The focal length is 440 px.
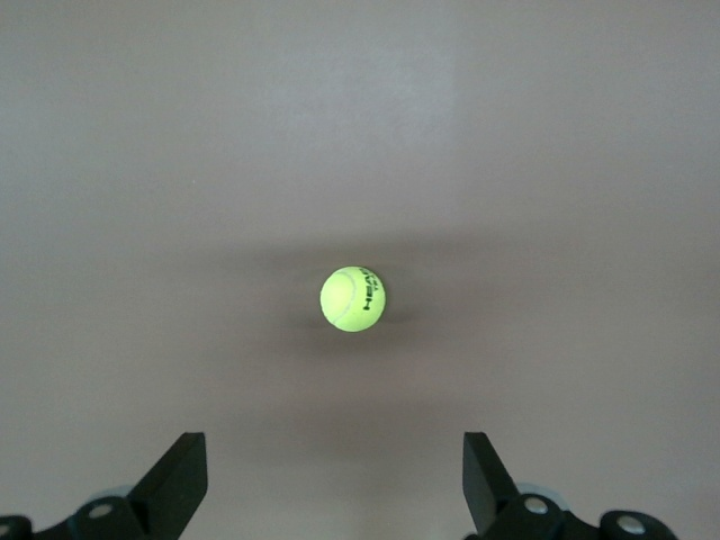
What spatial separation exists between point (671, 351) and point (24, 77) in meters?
0.742

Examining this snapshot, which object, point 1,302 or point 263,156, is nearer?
point 263,156

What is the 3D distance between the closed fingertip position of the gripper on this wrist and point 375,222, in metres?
0.319

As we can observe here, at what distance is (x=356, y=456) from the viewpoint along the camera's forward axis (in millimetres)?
527

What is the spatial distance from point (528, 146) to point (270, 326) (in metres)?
0.333

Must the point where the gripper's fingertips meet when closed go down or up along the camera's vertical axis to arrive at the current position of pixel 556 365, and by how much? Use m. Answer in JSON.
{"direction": "down", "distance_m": 0.041}

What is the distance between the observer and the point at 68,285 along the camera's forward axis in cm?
47.8

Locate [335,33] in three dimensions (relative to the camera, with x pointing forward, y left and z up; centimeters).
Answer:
(41.5, 2.6, 23.1)

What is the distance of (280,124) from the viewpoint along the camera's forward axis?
43.6 cm

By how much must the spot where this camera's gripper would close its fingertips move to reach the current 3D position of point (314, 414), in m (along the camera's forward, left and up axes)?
(0.350, 0.048, -0.103)

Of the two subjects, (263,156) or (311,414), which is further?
(311,414)

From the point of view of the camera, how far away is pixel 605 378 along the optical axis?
0.500 metres

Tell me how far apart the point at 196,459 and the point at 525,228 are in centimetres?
40.4

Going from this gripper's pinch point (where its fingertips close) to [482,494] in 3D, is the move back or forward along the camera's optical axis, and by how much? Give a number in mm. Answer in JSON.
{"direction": "back", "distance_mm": 40}

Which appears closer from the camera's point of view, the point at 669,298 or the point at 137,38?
the point at 137,38

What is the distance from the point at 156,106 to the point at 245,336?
25.6 cm

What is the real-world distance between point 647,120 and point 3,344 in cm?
73.7

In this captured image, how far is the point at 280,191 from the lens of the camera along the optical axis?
453 millimetres

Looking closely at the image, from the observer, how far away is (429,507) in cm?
54.5

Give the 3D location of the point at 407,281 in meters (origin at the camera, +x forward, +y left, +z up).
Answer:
(0.475, -0.048, -0.007)

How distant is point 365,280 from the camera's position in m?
0.430

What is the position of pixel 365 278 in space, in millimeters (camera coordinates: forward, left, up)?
(433, -2, -3)

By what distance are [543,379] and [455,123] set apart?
304 millimetres

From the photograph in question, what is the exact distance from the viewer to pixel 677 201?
45.1cm

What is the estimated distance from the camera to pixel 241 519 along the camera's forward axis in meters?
0.551
